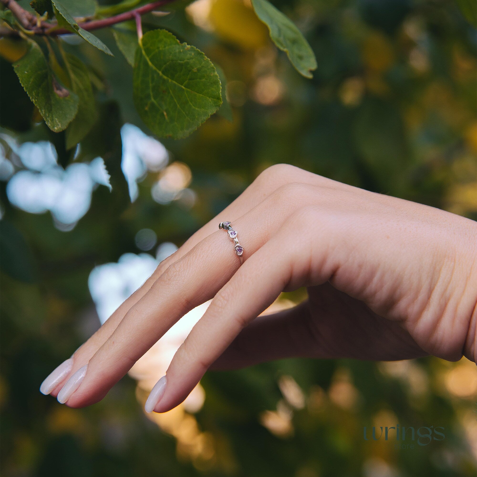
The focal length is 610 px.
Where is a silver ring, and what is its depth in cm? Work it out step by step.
Position in the image: (233, 238)
Edge pixels: (224, 221), (242, 262)
Apparent size = √((242 - 224)² + (262 - 221)²) = 45 px
True size ≈ 1.8 cm
Depth = focal length × true size / apparent size = 610 × 1.8 / 45 = 24.4 cm
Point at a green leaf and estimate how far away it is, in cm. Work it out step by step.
Position in the image: (173, 85)
Edge pixels: (154, 30), (189, 132)
Apparent size = √((189 - 154)² + (132 - 30)²) = 108 px
True size ≈ 4.0 cm
Depth = focal length × true size / apparent size = 610 × 4.0 / 108 = 22.6 cm
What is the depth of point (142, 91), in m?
0.23
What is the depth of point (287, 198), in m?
0.24
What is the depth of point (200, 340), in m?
0.23
